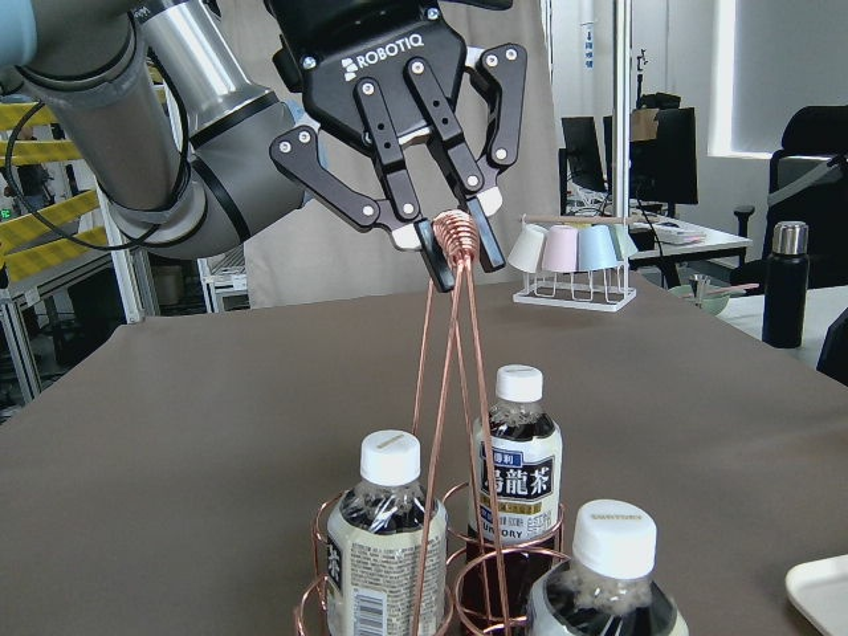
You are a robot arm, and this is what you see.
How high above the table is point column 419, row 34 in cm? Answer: 41.6 cm
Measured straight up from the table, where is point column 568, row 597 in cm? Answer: 18.0 cm
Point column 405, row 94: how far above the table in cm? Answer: 39.0 cm
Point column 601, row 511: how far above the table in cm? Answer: 21.1 cm
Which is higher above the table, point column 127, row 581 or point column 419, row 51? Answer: point column 419, row 51
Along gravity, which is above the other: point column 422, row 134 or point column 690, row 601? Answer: point column 422, row 134
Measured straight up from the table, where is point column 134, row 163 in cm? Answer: 36.7 cm
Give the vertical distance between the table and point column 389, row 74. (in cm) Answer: 39.9 cm
